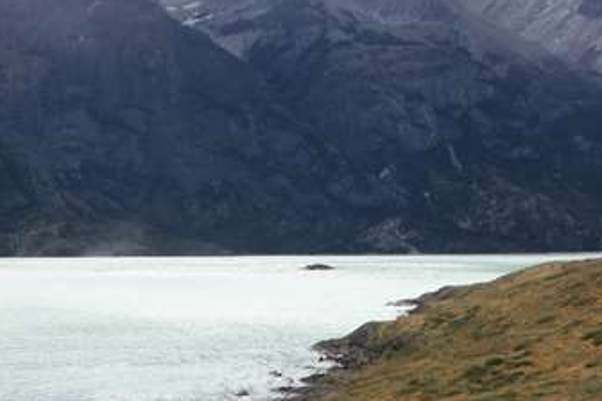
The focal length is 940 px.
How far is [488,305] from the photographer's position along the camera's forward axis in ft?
264

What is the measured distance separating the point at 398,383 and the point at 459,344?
911cm

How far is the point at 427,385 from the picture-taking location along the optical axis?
189ft

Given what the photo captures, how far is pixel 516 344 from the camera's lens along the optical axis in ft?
205

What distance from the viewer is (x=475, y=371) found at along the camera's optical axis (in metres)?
56.8

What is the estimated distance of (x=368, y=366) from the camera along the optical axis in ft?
242

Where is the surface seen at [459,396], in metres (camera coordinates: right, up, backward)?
(7.84, -9.93, -51.80)

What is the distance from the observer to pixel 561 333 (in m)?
61.5

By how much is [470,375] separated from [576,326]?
9.27m

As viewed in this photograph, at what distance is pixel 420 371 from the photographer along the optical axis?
6303cm

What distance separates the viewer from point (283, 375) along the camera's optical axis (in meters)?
74.7

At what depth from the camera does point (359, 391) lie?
61973 millimetres

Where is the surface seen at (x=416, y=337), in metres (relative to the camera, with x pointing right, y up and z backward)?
(8.59, -10.45, -77.17)

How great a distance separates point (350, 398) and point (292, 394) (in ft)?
22.1

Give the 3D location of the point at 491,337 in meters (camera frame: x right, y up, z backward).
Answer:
(12.37, -8.96, -67.36)
